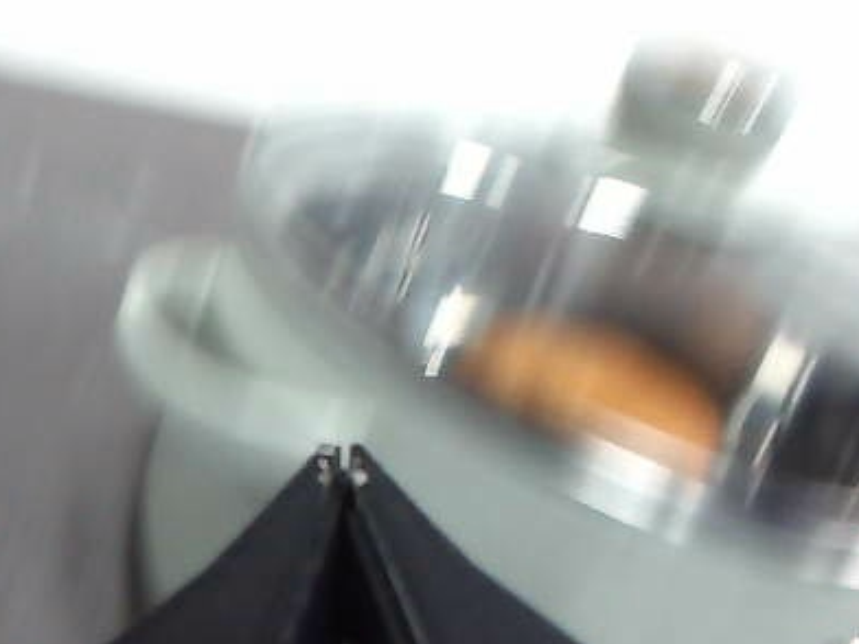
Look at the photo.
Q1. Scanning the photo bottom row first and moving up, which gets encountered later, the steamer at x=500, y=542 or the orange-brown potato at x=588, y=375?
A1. the orange-brown potato

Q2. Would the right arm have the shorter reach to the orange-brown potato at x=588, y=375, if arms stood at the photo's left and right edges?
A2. yes

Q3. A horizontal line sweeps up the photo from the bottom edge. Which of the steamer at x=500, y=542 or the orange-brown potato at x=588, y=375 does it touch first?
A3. the steamer

